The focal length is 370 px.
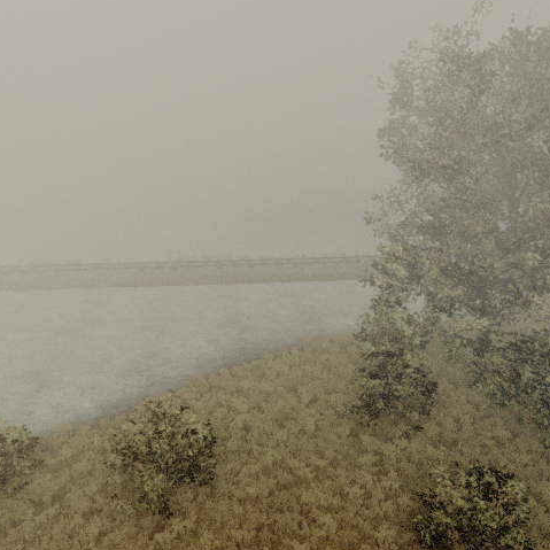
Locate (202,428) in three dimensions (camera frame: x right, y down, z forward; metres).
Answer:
(-2.39, 4.89, 12.21)

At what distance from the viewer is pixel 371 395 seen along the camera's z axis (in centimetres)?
1530

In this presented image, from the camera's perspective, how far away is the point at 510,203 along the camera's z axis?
15771 millimetres

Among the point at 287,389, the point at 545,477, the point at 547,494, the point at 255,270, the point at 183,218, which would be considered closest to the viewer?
the point at 547,494

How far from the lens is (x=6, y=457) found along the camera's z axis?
10.5m

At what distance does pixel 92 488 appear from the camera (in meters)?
11.6

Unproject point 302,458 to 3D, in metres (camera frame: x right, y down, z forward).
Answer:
(0.86, 6.19, 13.35)

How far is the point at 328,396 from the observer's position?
16514mm

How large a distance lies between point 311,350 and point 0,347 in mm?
17821

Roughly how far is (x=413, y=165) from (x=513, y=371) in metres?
7.72

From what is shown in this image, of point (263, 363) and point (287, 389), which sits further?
point (263, 363)

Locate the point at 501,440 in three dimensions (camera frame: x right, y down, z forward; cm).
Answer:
(832, 605, 1516)

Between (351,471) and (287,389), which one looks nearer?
(351,471)

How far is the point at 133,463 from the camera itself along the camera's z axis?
1076 cm

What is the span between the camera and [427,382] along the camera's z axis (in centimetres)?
1392

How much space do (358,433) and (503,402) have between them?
534 centimetres

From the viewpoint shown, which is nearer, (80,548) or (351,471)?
(80,548)

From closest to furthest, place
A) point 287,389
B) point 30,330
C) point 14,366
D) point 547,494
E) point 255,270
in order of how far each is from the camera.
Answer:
point 547,494 < point 287,389 < point 14,366 < point 30,330 < point 255,270

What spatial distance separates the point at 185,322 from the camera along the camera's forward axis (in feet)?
80.2

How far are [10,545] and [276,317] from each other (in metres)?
17.7
